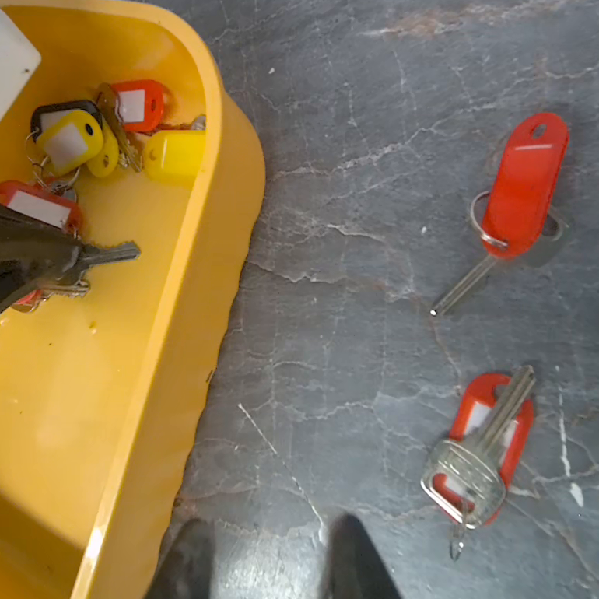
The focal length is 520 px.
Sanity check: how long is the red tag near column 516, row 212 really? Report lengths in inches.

1.9 in.

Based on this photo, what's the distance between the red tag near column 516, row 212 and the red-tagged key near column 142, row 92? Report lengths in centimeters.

17.0 cm.

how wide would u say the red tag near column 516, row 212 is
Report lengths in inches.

0.8 in.

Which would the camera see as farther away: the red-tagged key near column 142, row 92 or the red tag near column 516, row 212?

The red-tagged key.

